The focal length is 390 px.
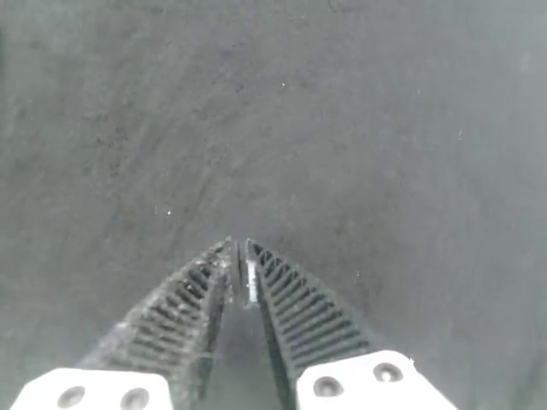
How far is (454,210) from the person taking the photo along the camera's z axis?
21.9 cm

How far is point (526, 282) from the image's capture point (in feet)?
0.77

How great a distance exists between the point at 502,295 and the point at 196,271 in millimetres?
196

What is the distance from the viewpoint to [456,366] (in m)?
0.21

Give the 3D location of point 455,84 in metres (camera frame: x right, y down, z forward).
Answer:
(0.110, -0.068, 0.231)

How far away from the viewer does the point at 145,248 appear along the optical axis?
0.15 m

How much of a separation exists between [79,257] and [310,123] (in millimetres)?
118

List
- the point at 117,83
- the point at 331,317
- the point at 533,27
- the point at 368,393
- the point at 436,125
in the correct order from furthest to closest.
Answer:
1. the point at 533,27
2. the point at 436,125
3. the point at 117,83
4. the point at 331,317
5. the point at 368,393

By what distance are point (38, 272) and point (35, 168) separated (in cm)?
3.8

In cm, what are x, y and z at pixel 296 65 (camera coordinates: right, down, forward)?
(1.3, -6.6, 19.1)

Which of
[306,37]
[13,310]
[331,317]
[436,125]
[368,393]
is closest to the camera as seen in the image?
[368,393]

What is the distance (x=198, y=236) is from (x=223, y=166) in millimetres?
32

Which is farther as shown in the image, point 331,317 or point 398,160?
point 398,160

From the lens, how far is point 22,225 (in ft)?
0.46

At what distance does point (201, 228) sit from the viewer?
164mm

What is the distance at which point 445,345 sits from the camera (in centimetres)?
20.6

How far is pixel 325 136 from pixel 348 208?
0.124 feet

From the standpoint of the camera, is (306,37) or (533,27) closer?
(306,37)

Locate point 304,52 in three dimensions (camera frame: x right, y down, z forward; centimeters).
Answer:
(1.8, -7.3, 19.4)

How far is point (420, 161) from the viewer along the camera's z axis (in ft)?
0.70

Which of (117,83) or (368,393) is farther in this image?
(117,83)

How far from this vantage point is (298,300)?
0.329ft

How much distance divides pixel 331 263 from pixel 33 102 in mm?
141
